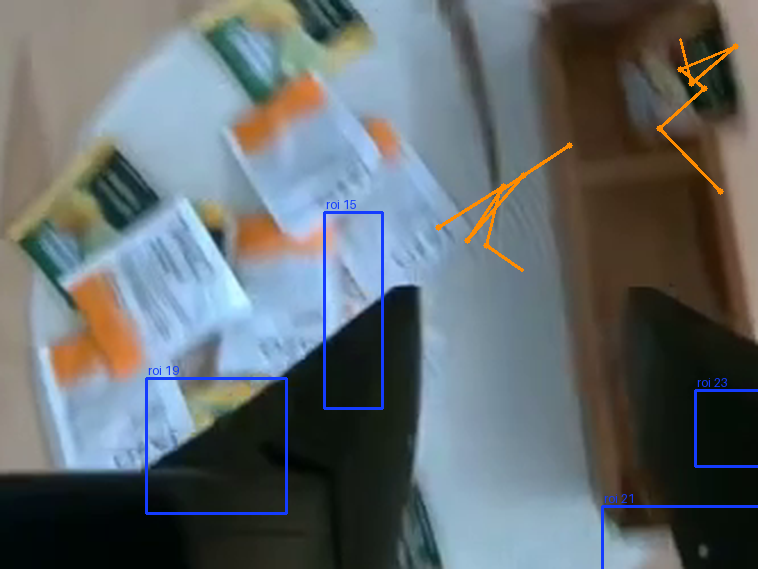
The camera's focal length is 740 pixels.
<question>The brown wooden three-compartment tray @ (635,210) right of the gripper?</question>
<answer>Yes</answer>
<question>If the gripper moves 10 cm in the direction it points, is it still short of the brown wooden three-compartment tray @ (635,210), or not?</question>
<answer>Yes</answer>
